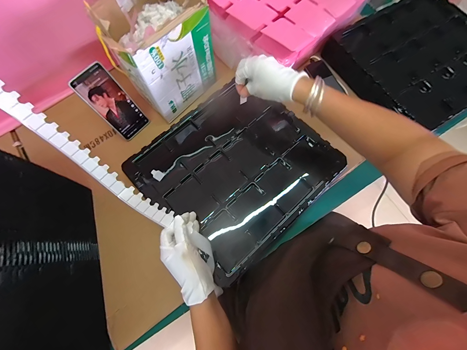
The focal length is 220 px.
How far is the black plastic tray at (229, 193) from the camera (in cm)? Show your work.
Edge pixels: (214, 275), (347, 163)
Actual span parallel to the image plane ≈ 39.7 cm
Span in the image = sqrt((347 - 214)^2 + (275 - 163)^2) = 174 px
Depth = focal length * actual span / span in the image = 220 * 39.7 / 174 = 50.2 cm
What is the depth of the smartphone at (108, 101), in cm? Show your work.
Edge pixels: (82, 71), (138, 132)
Actual span parallel to the image plane ≈ 18.8 cm
Span in the image = sqrt((138 - 82)^2 + (132 - 71)^2) = 83 px
Depth = focal length * actual span / span in the image = 220 * 18.8 / 83 = 49.8 cm
